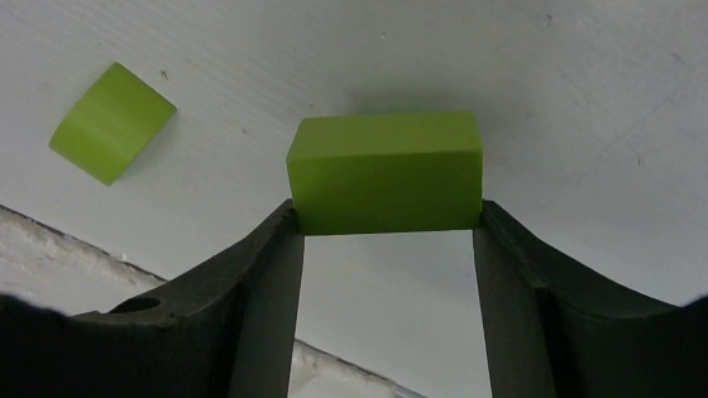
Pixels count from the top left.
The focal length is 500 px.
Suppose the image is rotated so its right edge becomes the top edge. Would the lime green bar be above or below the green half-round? above
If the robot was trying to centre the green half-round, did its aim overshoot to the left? no
